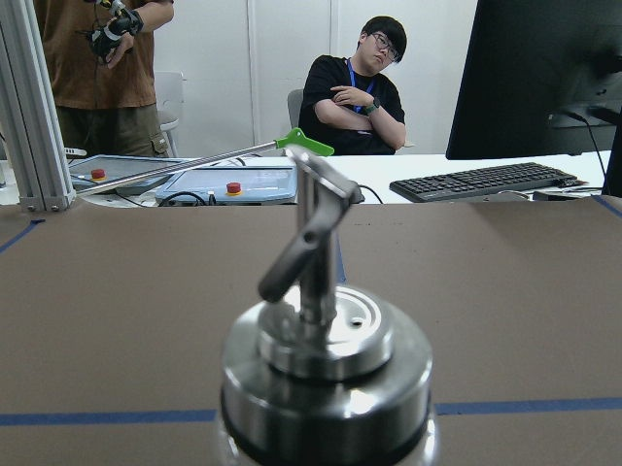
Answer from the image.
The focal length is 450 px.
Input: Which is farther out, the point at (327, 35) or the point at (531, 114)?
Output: point at (327, 35)
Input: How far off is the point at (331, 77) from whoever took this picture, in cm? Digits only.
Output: 198.4
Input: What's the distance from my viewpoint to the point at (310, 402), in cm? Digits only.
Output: 9.2
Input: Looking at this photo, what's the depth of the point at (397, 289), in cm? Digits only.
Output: 44.8
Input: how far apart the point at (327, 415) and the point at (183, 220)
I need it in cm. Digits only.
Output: 55.8
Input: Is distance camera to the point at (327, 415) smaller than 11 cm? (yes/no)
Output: Yes.
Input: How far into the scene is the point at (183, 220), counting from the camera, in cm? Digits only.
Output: 61.5
